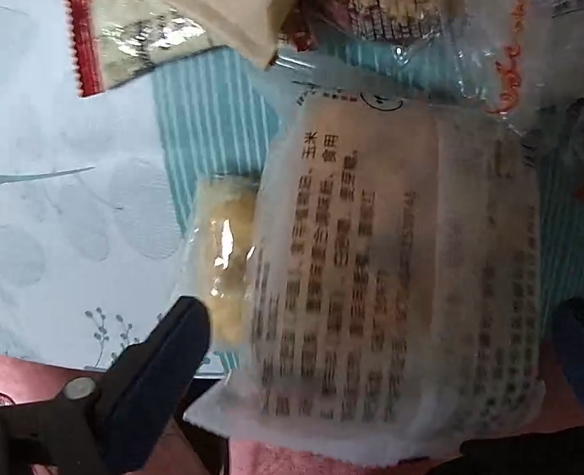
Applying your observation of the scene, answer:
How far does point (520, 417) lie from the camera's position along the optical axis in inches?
3.79

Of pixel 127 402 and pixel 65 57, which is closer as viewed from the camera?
pixel 127 402

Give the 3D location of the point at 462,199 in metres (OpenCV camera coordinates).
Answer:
(0.040, -0.008, 0.093)

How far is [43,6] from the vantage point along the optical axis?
127 millimetres

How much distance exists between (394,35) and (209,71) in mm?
67

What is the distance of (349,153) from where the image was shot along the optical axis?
0.095 metres

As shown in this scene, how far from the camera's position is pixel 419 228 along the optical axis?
0.092 metres

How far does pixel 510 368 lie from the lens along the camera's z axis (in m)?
0.091

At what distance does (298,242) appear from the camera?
3.69 inches

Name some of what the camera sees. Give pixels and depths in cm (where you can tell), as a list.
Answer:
- teal striped mat [216, 112]: 14.2 cm
- pale blue leaf-print cloth [12, 146]

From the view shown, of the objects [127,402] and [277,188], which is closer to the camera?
[127,402]

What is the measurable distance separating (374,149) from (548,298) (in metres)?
0.133

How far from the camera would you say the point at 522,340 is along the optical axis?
92mm

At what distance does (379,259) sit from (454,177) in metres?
0.027

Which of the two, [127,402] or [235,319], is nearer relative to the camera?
[127,402]

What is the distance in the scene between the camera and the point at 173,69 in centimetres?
13.5

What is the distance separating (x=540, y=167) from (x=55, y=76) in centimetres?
19.5

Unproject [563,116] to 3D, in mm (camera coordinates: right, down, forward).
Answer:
(98, -43, 125)
